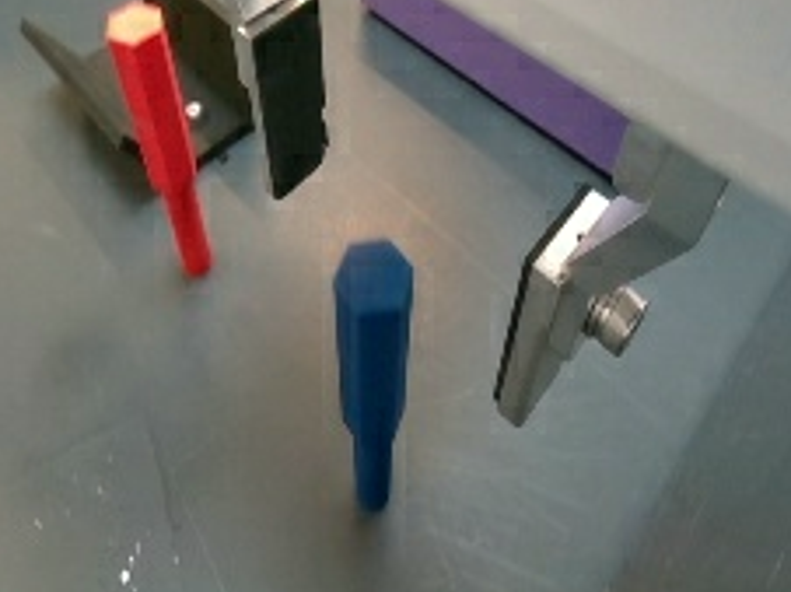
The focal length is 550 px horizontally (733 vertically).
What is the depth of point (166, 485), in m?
0.234
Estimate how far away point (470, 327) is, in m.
0.272
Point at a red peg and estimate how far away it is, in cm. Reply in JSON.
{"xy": [138, 33], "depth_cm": 20.6}
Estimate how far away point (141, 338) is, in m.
0.270
